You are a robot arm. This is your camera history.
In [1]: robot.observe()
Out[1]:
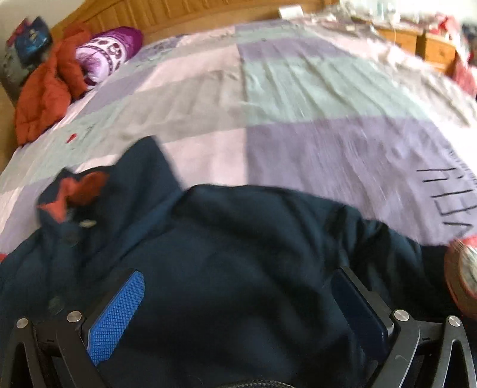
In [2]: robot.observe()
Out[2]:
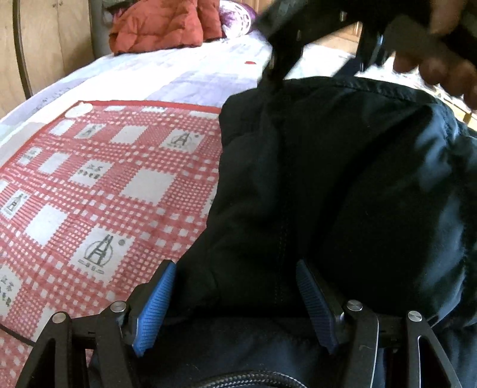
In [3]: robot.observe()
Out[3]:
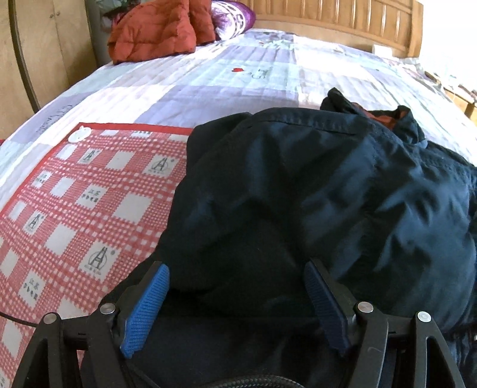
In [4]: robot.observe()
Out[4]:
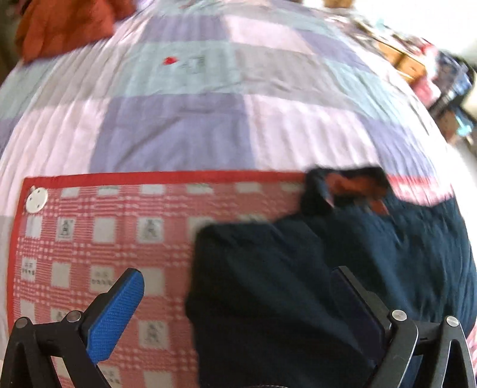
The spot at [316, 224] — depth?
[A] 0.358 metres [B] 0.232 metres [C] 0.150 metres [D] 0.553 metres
[B] 0.232 metres

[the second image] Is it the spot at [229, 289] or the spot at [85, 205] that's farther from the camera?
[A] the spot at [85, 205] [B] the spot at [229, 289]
[A] the spot at [85, 205]

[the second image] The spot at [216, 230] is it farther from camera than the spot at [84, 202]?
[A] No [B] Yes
[A] No

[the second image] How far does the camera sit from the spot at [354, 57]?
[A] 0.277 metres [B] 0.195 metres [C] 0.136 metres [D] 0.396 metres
[C] 0.136 metres

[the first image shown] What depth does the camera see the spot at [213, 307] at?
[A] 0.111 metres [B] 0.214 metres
[A] 0.111 metres

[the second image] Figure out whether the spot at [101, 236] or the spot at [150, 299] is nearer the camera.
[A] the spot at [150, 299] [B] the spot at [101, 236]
[A] the spot at [150, 299]

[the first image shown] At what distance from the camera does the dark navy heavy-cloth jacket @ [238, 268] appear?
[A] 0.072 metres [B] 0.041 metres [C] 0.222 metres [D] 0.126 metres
[D] 0.126 metres

